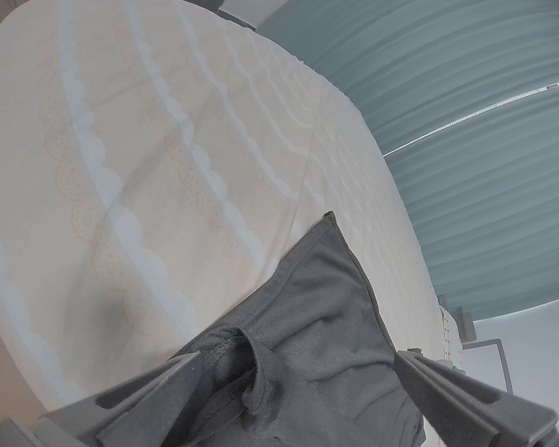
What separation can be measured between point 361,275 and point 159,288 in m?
0.263

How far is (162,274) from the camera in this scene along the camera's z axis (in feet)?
0.364

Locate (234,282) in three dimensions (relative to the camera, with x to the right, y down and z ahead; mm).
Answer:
(-33, 42, 144)

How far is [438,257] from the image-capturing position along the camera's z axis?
140.7 centimetres

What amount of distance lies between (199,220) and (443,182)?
1707 mm

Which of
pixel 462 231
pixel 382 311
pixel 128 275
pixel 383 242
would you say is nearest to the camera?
pixel 128 275

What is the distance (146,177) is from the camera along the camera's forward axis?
12.6 cm

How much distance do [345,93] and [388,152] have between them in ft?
1.892

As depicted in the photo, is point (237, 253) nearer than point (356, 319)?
Yes

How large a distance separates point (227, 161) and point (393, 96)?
1667 mm

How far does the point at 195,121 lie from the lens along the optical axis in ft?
0.576

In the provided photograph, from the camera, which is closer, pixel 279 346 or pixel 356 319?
pixel 279 346

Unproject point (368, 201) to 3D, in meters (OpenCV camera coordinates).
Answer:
(0.219, -0.059, 0.490)

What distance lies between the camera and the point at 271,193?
0.708 feet

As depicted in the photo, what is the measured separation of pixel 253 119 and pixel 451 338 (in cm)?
155.5

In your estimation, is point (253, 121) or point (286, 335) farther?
point (253, 121)

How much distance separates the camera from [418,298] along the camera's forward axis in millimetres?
636

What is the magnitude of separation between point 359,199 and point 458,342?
1.444m

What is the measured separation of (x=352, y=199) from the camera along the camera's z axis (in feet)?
1.326

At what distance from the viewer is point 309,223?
25.0 cm

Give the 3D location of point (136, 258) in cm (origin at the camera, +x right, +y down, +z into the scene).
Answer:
(-8.1, 1.7, 10.4)

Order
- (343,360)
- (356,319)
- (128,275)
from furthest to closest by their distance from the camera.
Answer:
(356,319) → (343,360) → (128,275)

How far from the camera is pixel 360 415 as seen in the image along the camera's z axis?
0.171m
